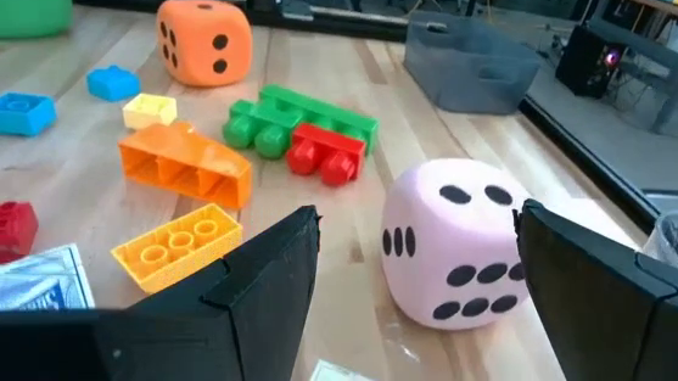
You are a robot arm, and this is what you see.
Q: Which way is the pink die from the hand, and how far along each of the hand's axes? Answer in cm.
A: 2.5 to the right; 5.5 down; 7.9 forward
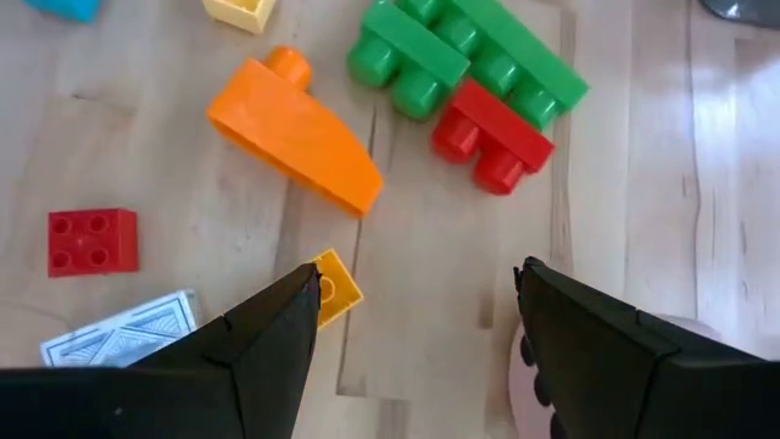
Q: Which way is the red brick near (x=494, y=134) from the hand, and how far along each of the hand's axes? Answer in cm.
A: 4.8 to the right; 2.1 up; 12.5 forward
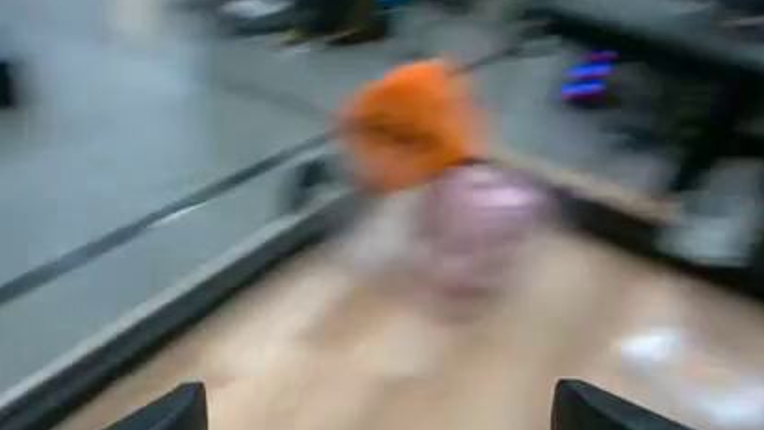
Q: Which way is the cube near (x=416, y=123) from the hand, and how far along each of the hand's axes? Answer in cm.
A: 5.2 to the right; 2.8 up; 36.4 forward
